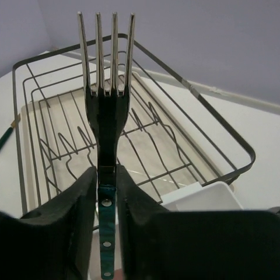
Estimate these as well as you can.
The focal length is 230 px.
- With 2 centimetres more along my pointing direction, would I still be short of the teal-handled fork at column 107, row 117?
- No.
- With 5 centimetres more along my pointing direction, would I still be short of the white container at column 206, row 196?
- No.
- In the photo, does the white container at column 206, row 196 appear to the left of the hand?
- No.
